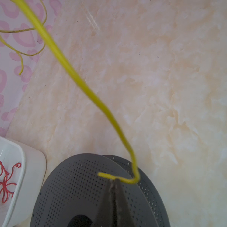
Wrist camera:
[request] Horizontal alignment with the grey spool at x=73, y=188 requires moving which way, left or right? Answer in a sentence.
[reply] The side of the gripper that the grey spool at x=73, y=188 is on is the left.
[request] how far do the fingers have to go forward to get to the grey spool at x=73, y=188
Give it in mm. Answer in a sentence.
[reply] To be level with the grey spool at x=73, y=188, the gripper must still advance 56 mm.
